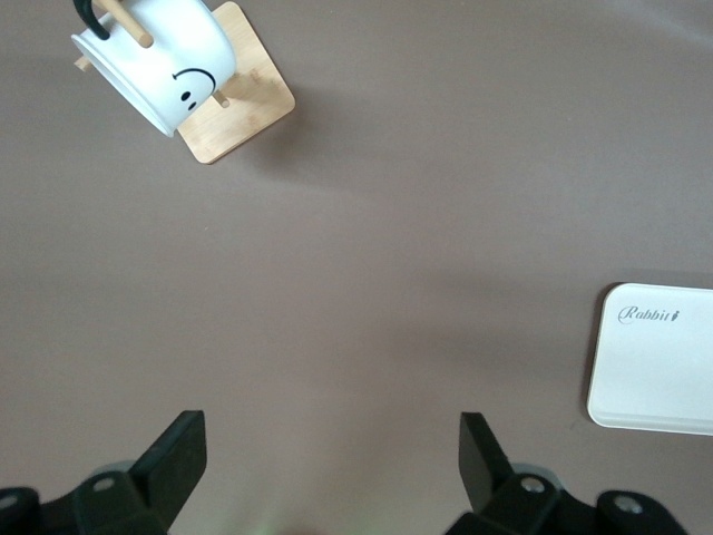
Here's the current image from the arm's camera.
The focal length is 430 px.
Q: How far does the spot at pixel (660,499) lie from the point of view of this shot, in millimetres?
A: 670 mm.
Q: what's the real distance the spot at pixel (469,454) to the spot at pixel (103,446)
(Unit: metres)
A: 0.726 m.
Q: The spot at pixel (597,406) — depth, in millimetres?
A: 647 mm.
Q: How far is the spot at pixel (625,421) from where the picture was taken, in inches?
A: 25.6 in.
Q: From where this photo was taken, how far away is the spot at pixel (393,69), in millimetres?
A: 586 mm.
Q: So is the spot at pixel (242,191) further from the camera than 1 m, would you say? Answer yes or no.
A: No.
